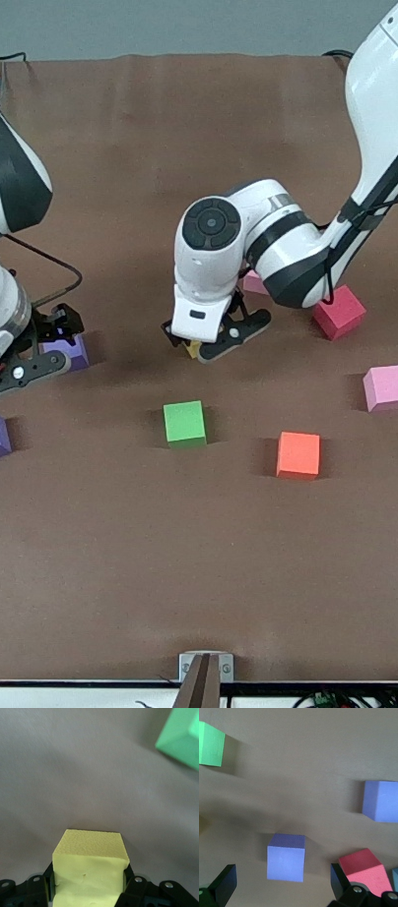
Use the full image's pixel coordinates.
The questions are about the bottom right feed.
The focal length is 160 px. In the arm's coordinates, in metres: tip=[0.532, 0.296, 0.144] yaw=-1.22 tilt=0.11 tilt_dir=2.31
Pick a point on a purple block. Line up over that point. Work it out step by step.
Purple block: at (286, 856)
Where the gripper would land: (295, 827)
Error right in the picture ~ -0.011 m
Error up in the picture ~ -0.031 m
Picture right, in the arm's axes = (cos(yaw), sin(yaw)) = (cos(-1.22), sin(-1.22)) = (0.344, -0.939)
Picture up, in the arm's axes = (-sin(yaw), cos(yaw)) = (0.939, 0.344)
Move = error right * picture right + error up * picture up = -0.011 * (0.344, -0.939) + (-0.031) * (0.939, 0.344) = (-0.033, 0.000) m
Goal = tip + move = (0.532, 0.296) + (-0.033, 0.000) = (0.499, 0.296) m
Length of the move = sqrt((-0.033)**2 + 0.000**2) = 0.033 m
Lined up before the move (within 0.02 m)? 0.033 >= 0.02, so no
